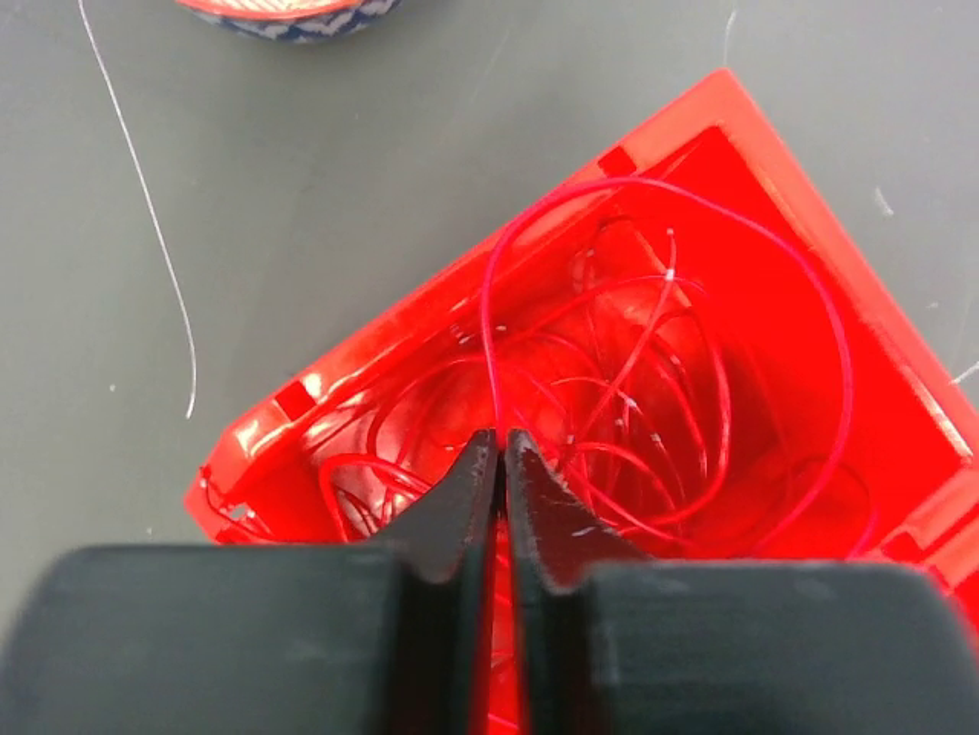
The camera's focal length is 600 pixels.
(1) Which is nearer the fingertip pads, the patterned bowl near (291, 22) or the red tray near (709, 144)? Answer in a sentence.
Solution: The answer is the red tray.
